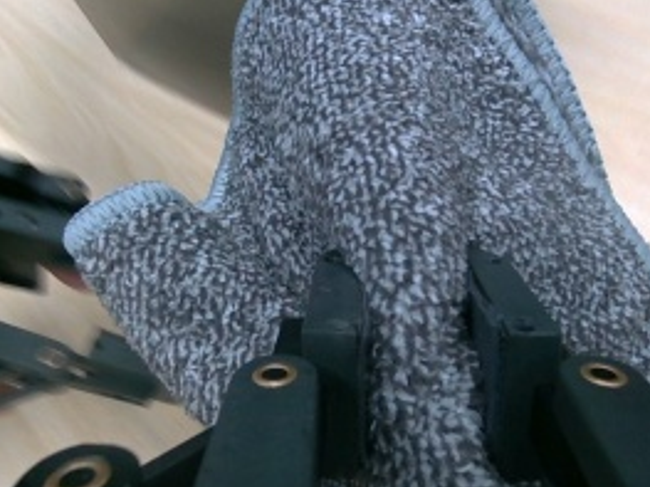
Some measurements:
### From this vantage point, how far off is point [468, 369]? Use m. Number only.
0.085

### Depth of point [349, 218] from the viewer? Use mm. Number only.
97

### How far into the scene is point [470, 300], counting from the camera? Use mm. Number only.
88

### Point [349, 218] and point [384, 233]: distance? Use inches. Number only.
0.3

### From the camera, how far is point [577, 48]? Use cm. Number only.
32.1

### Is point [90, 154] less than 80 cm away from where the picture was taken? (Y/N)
Y

